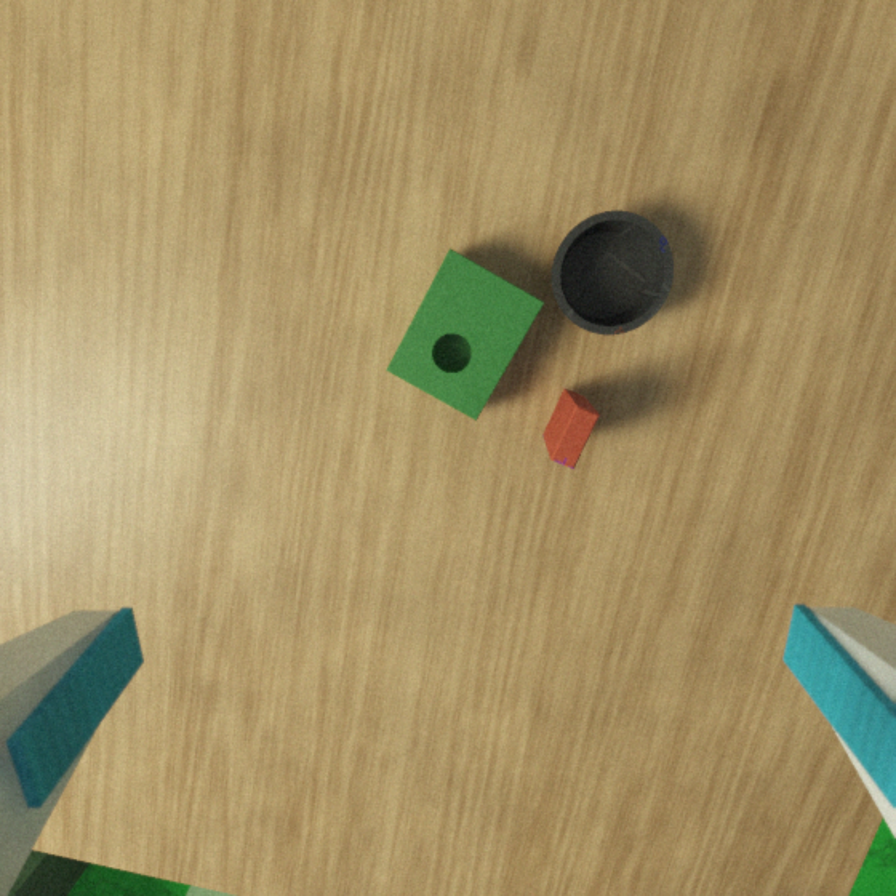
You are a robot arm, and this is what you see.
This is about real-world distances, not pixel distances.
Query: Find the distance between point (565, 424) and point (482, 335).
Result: 0.060 m.
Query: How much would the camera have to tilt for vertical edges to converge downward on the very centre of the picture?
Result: 15°.
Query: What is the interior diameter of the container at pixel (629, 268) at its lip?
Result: 0.049 m.
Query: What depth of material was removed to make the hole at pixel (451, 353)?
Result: 0.017 m.
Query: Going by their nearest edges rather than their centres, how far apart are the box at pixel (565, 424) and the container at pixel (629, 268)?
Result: 0.032 m.
